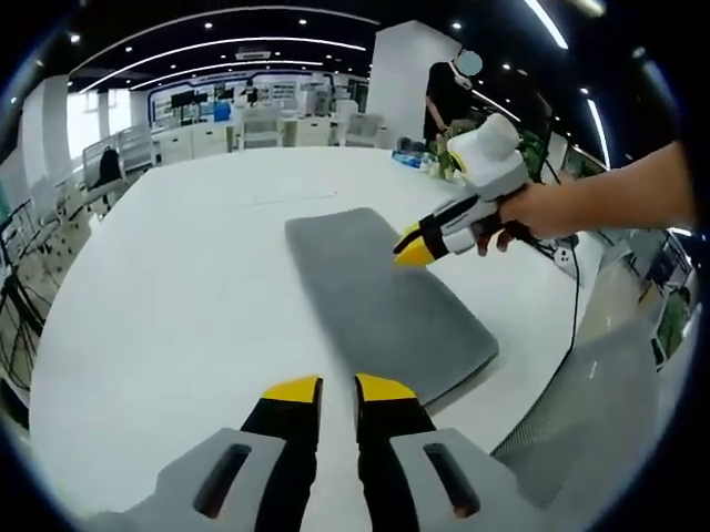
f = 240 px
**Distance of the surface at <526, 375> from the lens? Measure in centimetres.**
22.9

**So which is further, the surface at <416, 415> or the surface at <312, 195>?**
surface at <312, 195>

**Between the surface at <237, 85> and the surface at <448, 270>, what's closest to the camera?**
surface at <448, 270>

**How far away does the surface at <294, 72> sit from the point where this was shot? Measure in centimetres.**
436.6

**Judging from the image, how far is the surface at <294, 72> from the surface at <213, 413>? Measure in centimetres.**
680.6

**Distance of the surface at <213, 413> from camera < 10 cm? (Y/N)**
N

